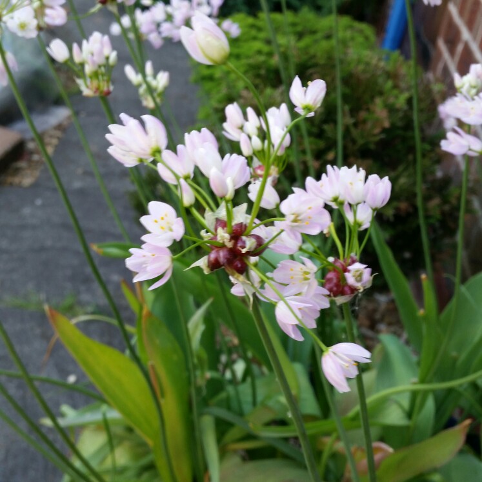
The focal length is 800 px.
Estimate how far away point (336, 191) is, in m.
0.202
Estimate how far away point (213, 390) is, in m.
0.356
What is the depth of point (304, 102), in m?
0.202
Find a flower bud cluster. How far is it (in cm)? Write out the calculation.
Pixel: (88, 62)
Endpoints: (54, 39), (112, 87)
Apparent size = sqrt((112 - 54)^2 + (87 - 39)^2) = 75 px
Real size: about 2.7 cm
Distance from the camera = focal length * real size / apparent size = 800 * 2.7 / 75 = 28.8 cm
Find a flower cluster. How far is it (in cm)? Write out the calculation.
Pixel: (253, 229)
Endpoints: (122, 115), (367, 353)
Apparent size = sqrt((367 - 122)^2 + (353 - 115)^2) = 342 px
Real size: about 8.3 cm
Distance from the camera = focal length * real size / apparent size = 800 * 8.3 / 342 = 19.4 cm
